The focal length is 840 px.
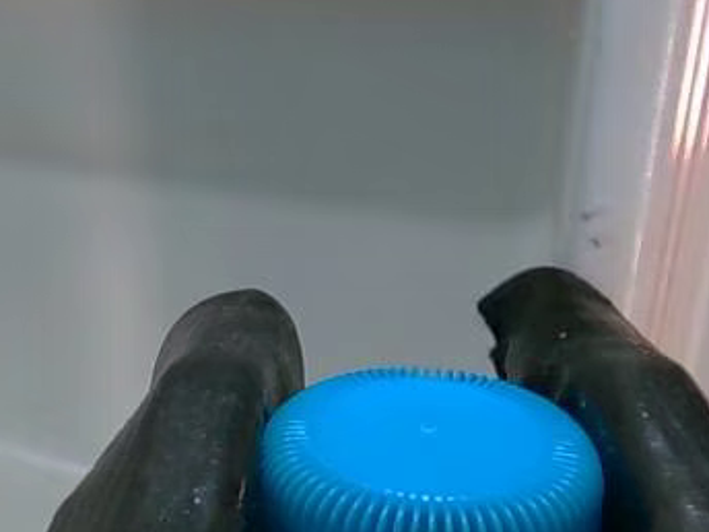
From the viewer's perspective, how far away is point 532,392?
88mm

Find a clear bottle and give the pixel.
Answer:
(425, 518)

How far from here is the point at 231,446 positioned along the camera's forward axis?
6.7 centimetres

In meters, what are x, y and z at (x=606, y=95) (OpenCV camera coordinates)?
(0.030, -0.020, 0.099)

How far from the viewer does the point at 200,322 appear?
0.09 m

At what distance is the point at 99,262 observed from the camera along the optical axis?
24.1 centimetres

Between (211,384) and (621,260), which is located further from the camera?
(621,260)

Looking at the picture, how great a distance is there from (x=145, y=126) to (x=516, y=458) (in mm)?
174

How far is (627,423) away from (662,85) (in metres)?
0.05

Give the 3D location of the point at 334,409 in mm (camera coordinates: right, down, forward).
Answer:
(-2, 13, 76)

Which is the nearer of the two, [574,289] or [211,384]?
[211,384]

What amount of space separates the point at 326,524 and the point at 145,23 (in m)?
0.17

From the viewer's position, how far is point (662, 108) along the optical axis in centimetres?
10.1

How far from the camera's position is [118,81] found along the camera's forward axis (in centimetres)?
21.6

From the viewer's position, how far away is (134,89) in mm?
215

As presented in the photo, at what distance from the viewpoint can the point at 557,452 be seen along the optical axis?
0.225ft

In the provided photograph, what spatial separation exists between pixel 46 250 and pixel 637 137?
19.5 cm
